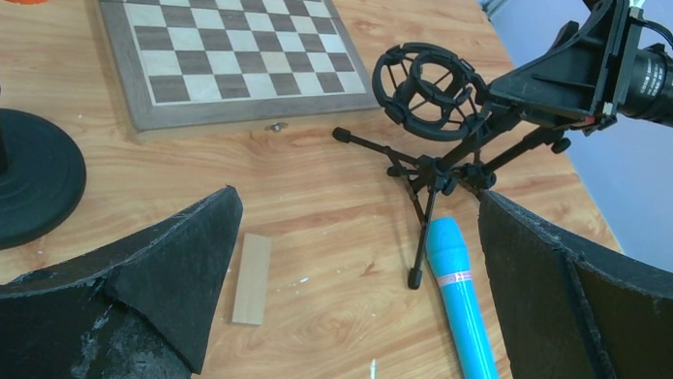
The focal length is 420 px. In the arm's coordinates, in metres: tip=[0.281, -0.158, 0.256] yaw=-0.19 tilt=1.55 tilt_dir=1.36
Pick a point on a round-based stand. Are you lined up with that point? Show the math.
Round-based stand: pixel (7, 208)
Going straight down, the gripper lands at: (202, 342)
Error right in the picture ≈ -0.153 m
Error up in the picture ≈ 0.064 m
Picture right, in the arm's axes = (cos(yaw), sin(yaw)) = (cos(-0.19), sin(-0.19)) = (0.982, -0.189)
Picture up, in the arm's axes = (-sin(yaw), cos(yaw)) = (0.189, 0.982)
Move = error right · picture right + error up · picture up = -0.153 · (0.982, -0.189) + 0.064 · (0.189, 0.982) = (-0.138, 0.092) m
Goal = tip + move = (0.281, -0.158) + (-0.138, 0.092) = (0.143, -0.066) m
Distance to move = √((-0.138)² + 0.092²) = 0.166 m
Lined up (within 0.02 m)? 0.166 ≥ 0.02, so no
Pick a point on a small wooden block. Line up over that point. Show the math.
Small wooden block: pixel (255, 260)
Going straight down, the gripper lands at: (202, 342)
Error right in the picture ≈ 0.027 m
Error up in the picture ≈ 0.067 m
Picture right, in the arm's axes = (cos(yaw), sin(yaw)) = (cos(-0.19), sin(-0.19)) = (0.982, -0.189)
Picture up, in the arm's axes = (-sin(yaw), cos(yaw)) = (0.189, 0.982)
Move = error right · picture right + error up · picture up = 0.027 · (0.982, -0.189) + 0.067 · (0.189, 0.982) = (0.039, 0.061) m
Goal = tip + move = (0.281, -0.158) + (0.039, 0.061) = (0.320, -0.097) m
Distance to move = √(0.039² + 0.061²) = 0.072 m
Lined up to begin with (within 0.02 m)? 0.072 ≥ 0.02, so no
